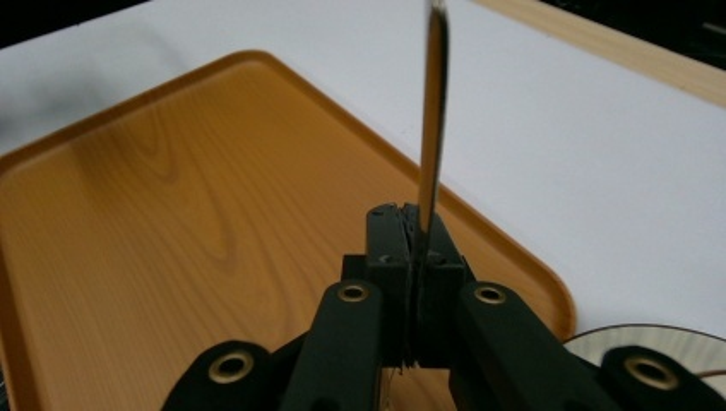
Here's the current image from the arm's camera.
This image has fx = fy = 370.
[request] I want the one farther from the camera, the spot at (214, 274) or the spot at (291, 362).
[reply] The spot at (214, 274).
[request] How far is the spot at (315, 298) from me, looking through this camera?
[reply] 22.6 centimeters.
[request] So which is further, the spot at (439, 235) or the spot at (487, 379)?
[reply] The spot at (439, 235).
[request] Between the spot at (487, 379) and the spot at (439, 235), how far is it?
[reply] 3.7 centimeters.
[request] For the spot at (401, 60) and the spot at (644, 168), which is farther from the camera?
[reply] The spot at (401, 60).
